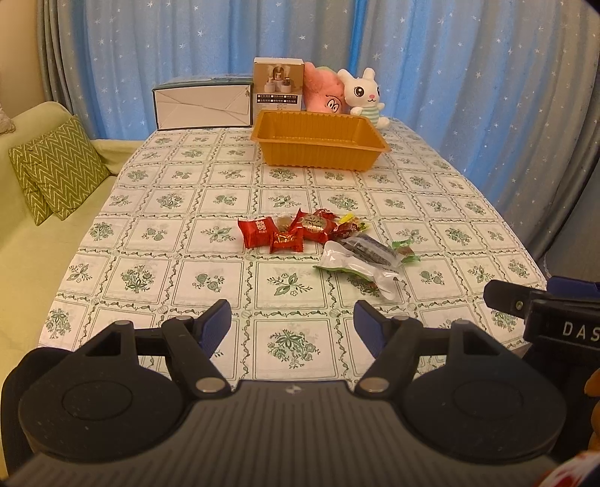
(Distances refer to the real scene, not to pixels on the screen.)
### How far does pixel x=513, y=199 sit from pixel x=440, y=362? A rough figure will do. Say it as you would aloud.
One thousand two hundred fourteen millimetres

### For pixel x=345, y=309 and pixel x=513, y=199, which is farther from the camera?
Pixel x=513, y=199

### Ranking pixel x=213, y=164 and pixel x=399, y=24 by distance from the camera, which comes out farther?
Pixel x=399, y=24

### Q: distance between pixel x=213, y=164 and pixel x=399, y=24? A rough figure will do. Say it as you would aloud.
Seven hundred sixty-five millimetres

